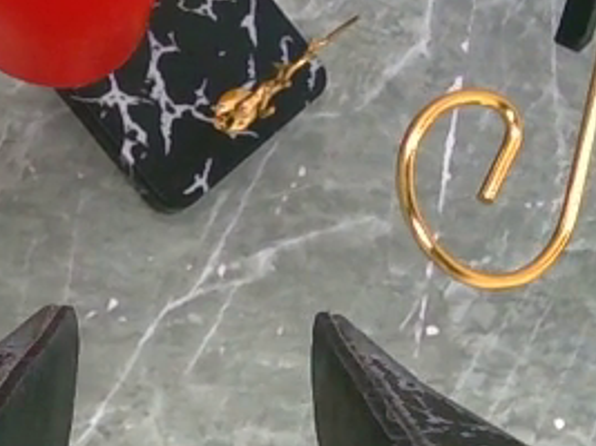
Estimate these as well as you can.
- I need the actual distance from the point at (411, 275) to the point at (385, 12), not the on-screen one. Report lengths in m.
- ~0.176 metres
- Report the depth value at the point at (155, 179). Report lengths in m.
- ~0.468 metres
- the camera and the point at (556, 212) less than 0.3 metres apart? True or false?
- false
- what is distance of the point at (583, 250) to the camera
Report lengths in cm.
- ~62.8 centimetres
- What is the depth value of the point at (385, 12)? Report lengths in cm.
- ~58.8 centimetres
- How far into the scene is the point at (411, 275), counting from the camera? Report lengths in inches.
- ~21.9 inches
